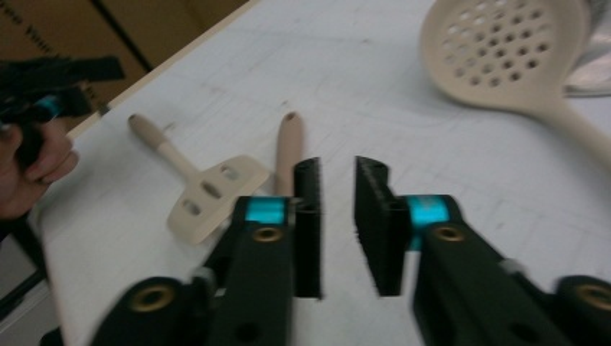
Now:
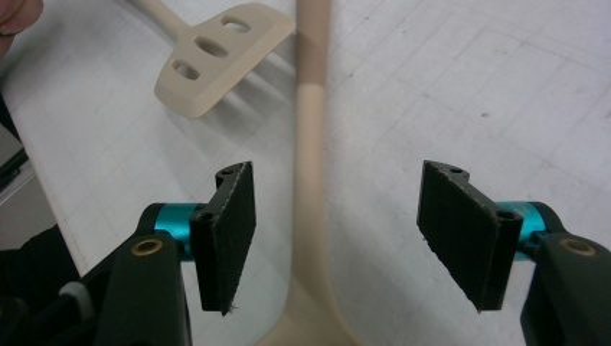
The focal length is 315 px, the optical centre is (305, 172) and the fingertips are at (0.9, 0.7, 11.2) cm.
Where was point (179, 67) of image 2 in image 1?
[186, 204]
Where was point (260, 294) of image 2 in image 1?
out of view
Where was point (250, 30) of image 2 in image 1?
[238, 178]
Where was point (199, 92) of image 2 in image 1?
[200, 225]
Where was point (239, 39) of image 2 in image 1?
[230, 184]
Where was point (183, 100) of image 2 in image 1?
[188, 230]
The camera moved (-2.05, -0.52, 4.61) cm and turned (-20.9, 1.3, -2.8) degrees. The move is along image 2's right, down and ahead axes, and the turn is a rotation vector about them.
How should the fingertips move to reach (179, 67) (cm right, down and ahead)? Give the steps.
Match in image 1: (186, 204)
Lens distortion: small, but the parallax is too slight for a reliable depth
Depth by eye ≈ 17.9 cm
Right of the camera = (x − centre x) × depth ÷ focal length = (179 − 305) × 17.9 ÷ 315 = -7.2 cm
Down from the camera = (y − centre y) × depth ÷ focal length = (67 − 172) × 17.9 ÷ 315 = -6.0 cm
Offset = (right, down, depth) − fingertips = (-7.2, -6.0, 17.9) − (0.9, 0.7, 11.2) = (-8.1, -6.7, 6.7) cm
Would closing now pinch that exact spot? no
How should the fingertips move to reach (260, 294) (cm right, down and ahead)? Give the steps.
Match in image 1: out of view, so can't triangulate
Depth by eye ≈ 14.0 cm
Right of the camera = (x − centre x) × depth ÷ focal length = (260 − 305) × 14.0 ÷ 315 = -2.0 cm
Down from the camera = (y − centre y) × depth ÷ focal length = (294 − 172) × 14.0 ÷ 315 = 5.4 cm
Offset = (right, down, depth) − fingertips = (-2.0, 5.4, 14.0) − (0.9, 0.7, 11.2) = (-2.9, 4.7, 2.8) cm
Would closing now pinch that exact spot? no
